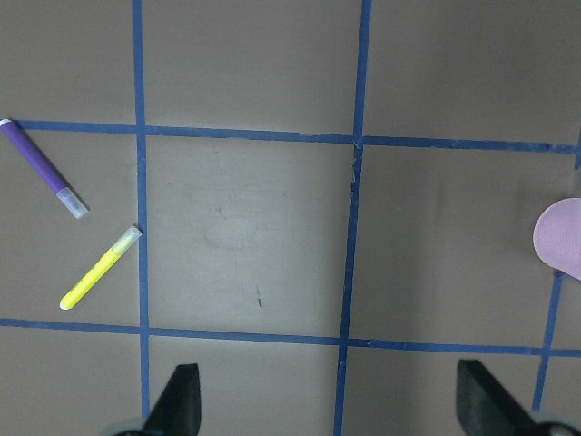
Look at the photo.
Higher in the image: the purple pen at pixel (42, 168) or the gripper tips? The purple pen at pixel (42, 168) is higher in the image.
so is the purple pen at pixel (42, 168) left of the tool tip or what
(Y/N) Y
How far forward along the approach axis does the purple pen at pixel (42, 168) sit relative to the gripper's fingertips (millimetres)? 316 millimetres in the pointing direction.
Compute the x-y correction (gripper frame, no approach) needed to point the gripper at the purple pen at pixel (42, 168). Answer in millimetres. Move 294 millimetres to the left and 79 millimetres up.
